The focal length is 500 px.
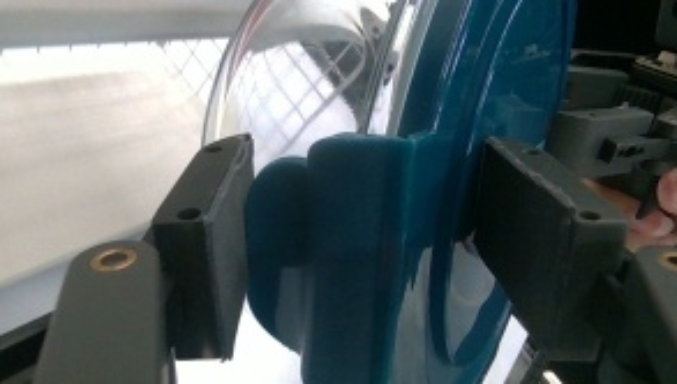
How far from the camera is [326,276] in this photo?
0.332ft

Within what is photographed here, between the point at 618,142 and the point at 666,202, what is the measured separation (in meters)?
0.084

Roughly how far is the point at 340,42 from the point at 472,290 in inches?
3.15

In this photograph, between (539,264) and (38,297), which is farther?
(38,297)

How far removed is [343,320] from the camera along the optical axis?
102mm

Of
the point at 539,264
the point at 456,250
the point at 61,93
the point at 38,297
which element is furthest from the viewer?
the point at 61,93

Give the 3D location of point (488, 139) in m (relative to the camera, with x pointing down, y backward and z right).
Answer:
(-0.012, -0.116, 0.035)

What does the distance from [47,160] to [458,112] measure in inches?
11.90

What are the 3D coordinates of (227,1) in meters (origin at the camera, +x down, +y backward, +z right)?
(-0.079, -0.205, -0.046)

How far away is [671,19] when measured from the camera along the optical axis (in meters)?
0.235

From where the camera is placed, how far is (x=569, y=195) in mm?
86

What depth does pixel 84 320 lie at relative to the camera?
6.3cm

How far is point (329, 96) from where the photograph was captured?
0.393 ft

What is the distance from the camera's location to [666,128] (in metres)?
0.182

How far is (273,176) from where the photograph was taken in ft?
0.343

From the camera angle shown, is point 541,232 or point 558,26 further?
point 558,26

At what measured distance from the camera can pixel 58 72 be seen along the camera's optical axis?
1.187 ft

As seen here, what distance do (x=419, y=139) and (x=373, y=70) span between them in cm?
2.4

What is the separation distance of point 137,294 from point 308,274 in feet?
0.146

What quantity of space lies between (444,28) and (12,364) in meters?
0.091

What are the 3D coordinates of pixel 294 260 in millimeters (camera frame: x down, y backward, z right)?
(15, -112, -10)

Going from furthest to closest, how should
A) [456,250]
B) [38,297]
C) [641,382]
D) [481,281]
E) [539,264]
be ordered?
[38,297] > [481,281] > [456,250] > [539,264] > [641,382]

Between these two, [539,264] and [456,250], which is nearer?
[539,264]
